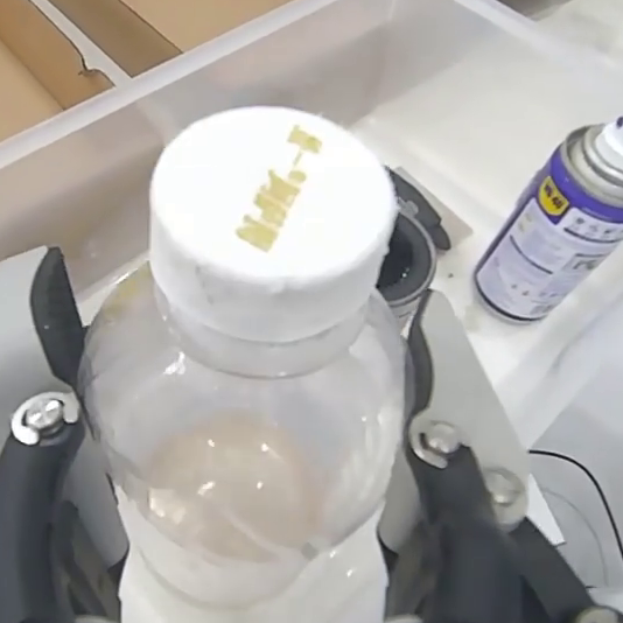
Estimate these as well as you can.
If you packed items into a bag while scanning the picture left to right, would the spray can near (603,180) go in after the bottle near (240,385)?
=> Yes
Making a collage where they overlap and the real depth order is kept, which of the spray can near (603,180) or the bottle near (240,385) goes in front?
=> The bottle
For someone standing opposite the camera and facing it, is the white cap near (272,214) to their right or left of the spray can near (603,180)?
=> Right
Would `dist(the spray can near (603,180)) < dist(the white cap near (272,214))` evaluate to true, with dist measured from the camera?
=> No
